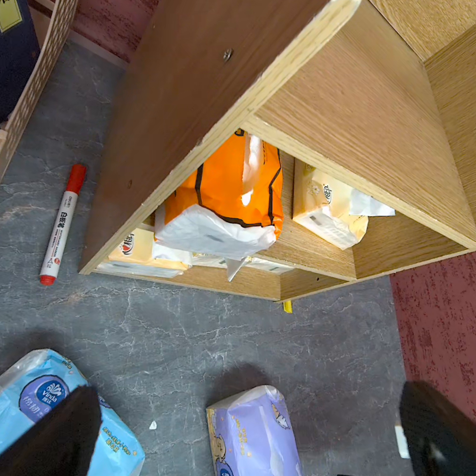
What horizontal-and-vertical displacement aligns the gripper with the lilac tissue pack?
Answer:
Left by 0.1 centimetres; down by 29.9 centimetres
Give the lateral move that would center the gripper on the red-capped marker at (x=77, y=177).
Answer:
Left by 21.9 centimetres
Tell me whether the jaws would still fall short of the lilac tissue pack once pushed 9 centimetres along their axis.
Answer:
Yes
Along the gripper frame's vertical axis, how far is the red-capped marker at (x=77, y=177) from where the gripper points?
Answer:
Down by 4.9 centimetres
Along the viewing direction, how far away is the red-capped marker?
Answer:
Approximately 40.0 centimetres
